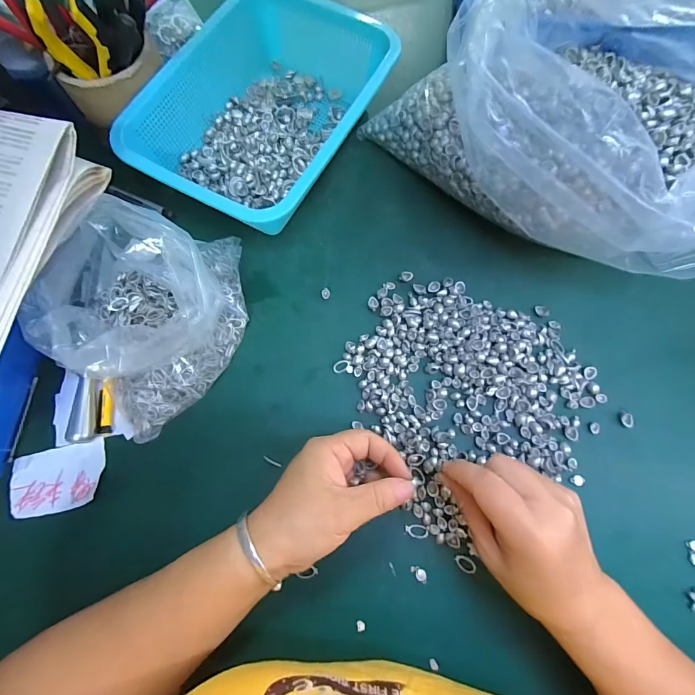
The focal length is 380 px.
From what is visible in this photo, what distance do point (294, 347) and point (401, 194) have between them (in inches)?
8.07

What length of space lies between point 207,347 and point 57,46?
10.75 inches

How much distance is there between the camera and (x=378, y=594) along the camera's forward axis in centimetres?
30.6

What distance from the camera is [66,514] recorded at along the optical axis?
31.5 centimetres

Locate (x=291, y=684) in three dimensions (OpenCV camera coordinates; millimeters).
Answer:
(-31, 183, 211)

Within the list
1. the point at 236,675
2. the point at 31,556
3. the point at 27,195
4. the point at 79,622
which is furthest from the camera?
the point at 31,556

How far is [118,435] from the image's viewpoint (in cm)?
33.8

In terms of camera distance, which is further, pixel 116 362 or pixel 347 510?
pixel 116 362

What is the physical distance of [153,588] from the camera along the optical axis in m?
0.237

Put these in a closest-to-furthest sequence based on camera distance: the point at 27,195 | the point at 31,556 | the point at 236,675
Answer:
the point at 236,675 < the point at 27,195 < the point at 31,556

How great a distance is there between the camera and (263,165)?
0.399 metres

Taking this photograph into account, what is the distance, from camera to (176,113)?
0.380 metres

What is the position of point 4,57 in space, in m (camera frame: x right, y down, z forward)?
(-0.353, -0.299, 0.374)

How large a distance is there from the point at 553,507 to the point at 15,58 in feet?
2.092

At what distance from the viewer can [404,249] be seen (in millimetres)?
391

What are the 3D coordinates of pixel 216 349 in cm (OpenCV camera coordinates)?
(-12.0, 0.1, 34.3)

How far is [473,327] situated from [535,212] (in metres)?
0.115

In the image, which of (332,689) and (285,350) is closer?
(332,689)

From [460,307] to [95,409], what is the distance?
34.8cm

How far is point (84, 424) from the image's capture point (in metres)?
0.324

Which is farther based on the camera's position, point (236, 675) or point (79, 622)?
point (79, 622)

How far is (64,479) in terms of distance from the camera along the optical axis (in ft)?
1.066

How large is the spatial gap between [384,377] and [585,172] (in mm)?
238
